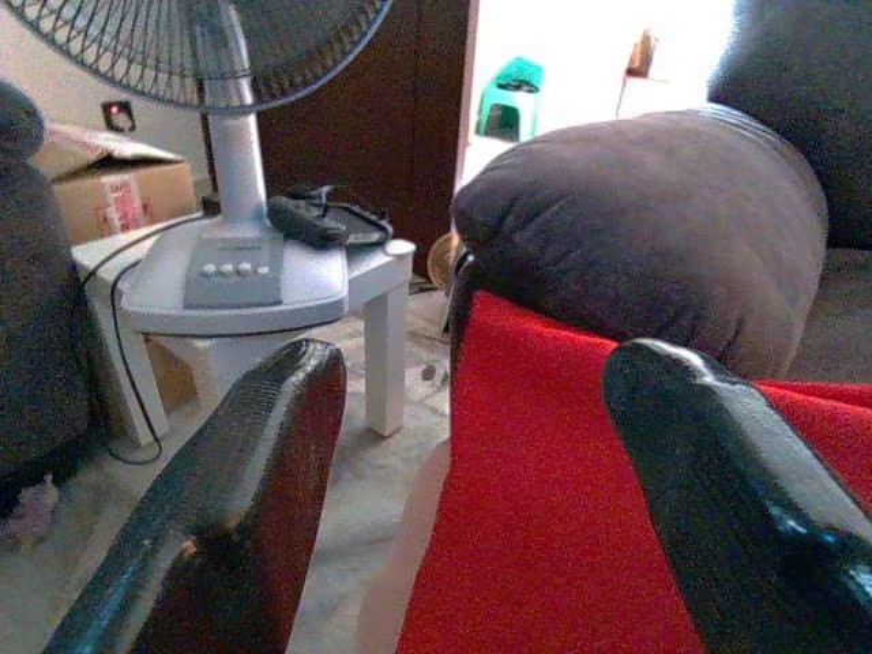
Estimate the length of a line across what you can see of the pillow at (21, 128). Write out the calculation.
True size ≈ 7.4 cm
Endpoints: (21, 93), (21, 160)
Size in the image = 160 - 93 = 67 px
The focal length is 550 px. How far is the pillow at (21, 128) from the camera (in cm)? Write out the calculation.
Distance from the camera = focal length * true size / size in the image = 550 * 7.4 / 67 = 60.7 cm
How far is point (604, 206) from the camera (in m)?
0.38
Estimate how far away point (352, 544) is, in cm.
77.6
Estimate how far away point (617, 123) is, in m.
0.50
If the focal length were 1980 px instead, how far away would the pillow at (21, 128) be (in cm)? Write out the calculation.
Distance from the camera = focal length * true size / size in the image = 1980 * 7.4 / 67 = 218.7 cm
